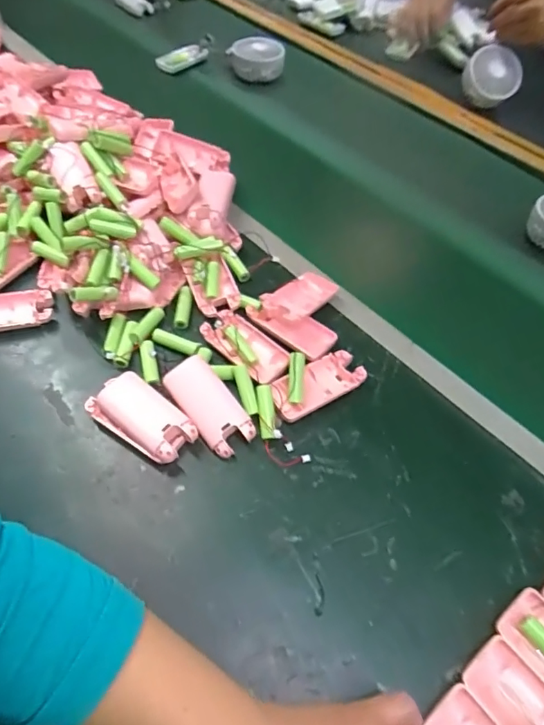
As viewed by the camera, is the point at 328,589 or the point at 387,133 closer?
the point at 328,589

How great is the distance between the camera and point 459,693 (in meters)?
0.335

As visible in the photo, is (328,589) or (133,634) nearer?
(133,634)

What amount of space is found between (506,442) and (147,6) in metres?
1.057

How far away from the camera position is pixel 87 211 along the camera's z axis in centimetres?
54.8

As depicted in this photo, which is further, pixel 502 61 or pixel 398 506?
pixel 502 61

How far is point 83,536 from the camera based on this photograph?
1.298ft

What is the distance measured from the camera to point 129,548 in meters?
0.393

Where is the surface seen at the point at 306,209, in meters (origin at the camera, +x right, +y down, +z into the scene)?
(0.053, -0.237, 0.761)

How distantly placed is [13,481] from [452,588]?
37.5 centimetres

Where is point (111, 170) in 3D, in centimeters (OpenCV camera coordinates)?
(-18.6, -22.3, 56.7)

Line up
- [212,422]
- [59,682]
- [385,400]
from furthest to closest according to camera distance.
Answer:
[385,400] → [212,422] → [59,682]

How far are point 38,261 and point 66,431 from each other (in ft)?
0.730

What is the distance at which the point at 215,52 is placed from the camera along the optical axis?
0.855 m

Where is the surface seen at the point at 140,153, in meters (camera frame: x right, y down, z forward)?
(-0.160, -0.254, 0.595)

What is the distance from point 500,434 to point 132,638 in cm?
35.4

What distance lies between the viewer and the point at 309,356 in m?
0.486

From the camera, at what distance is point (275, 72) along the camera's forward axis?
0.832 meters

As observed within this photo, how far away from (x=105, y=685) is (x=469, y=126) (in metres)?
0.846

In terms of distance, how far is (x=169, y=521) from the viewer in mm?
405

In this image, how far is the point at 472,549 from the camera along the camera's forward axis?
1.320ft

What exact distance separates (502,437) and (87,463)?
0.378 m

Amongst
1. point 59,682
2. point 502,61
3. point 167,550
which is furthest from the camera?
point 502,61
